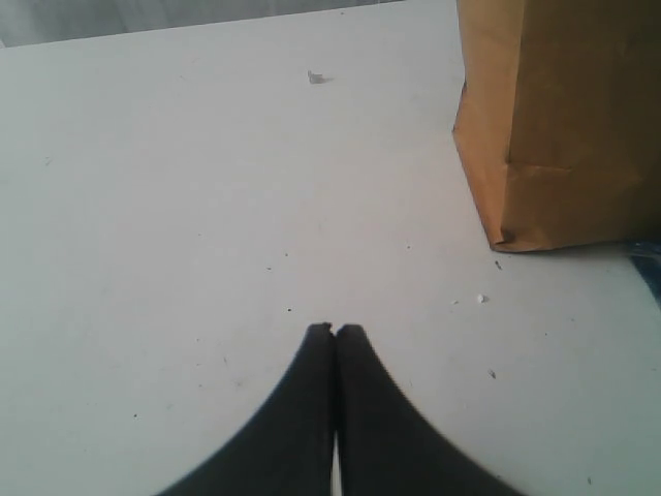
At what distance from the camera does the surface at (518, 57) appear? Round it.

24 cm

At what distance from the camera does the surface at (205, 390) appear? Round it.

27 cm

At what distance from the camera does the surface at (378, 430) appear? Round it.

7 cm

At what distance from the camera does the surface at (331, 366) appear? Round it.

9 cm

At what distance from the camera does the surface at (408, 218) appear? Round it.

36 cm

At what distance from the camera does the surface at (654, 140) appear? Round it.

25 cm

Estimate how far from the lens the surface at (528, 300) is. Round it.

29 cm

